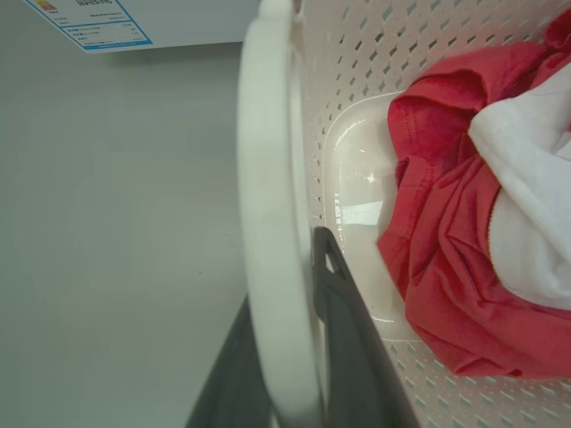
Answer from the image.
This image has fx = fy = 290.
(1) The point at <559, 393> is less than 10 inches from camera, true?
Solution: yes
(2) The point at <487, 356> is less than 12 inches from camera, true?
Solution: yes
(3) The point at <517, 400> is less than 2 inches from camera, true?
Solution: no
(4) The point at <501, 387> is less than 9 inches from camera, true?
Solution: yes
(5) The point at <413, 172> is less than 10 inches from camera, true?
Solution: yes
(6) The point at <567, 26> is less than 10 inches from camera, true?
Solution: yes
